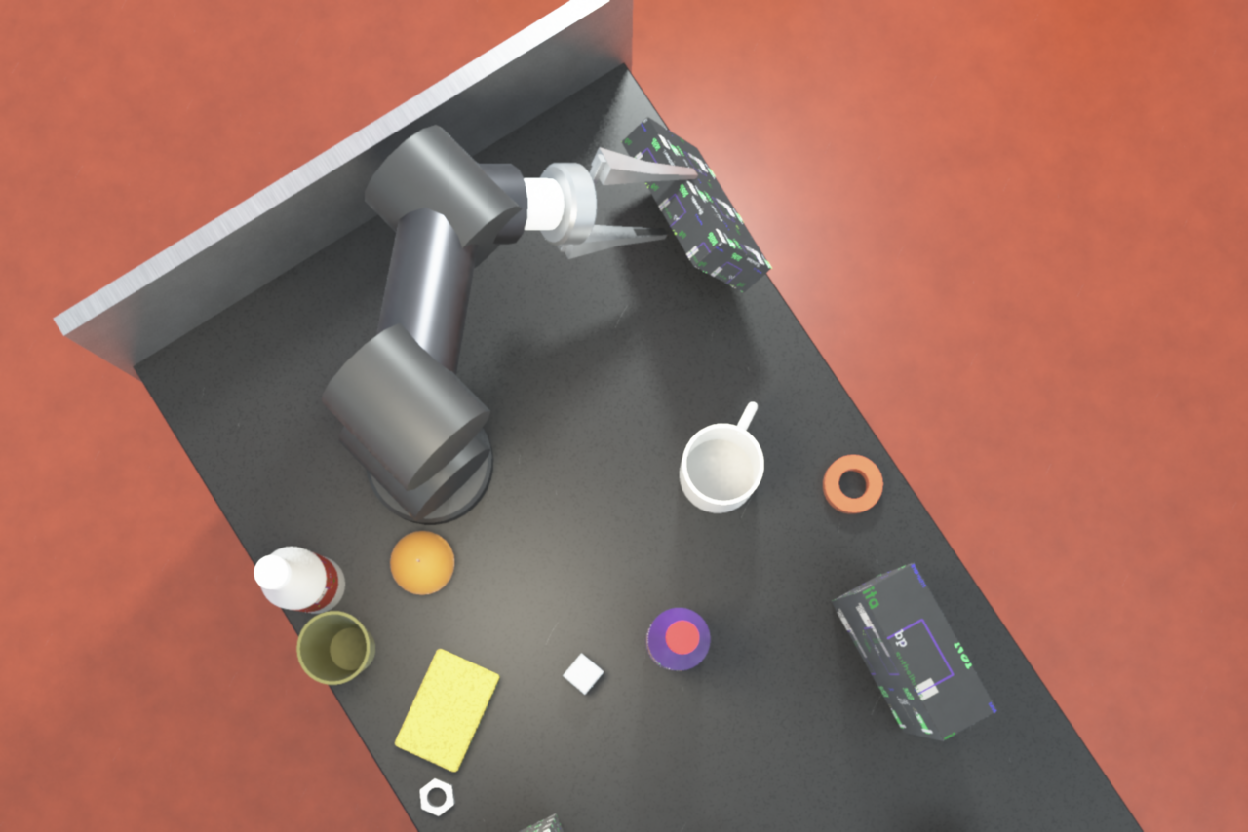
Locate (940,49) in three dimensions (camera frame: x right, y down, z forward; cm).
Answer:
(51.7, -59.9, 274.7)

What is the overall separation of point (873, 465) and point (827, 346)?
36.45 inches

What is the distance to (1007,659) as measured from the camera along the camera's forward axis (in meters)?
1.753

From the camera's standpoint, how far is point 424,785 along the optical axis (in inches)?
68.25

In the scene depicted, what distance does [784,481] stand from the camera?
178.1cm

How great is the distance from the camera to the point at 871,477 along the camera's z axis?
176.2 centimetres

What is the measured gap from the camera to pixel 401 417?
1425 mm

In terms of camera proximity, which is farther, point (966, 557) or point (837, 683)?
point (966, 557)

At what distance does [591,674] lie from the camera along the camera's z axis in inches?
67.76

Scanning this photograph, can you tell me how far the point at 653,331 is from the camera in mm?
1805

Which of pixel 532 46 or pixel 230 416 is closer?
pixel 532 46

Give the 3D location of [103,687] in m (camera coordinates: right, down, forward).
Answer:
(-0.802, 0.418, 2.593)

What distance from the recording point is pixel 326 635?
5.649 ft

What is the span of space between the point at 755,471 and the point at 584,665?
268 mm

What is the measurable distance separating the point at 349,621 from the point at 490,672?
0.155 m

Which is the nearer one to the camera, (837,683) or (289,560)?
(289,560)

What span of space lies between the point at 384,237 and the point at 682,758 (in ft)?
2.097
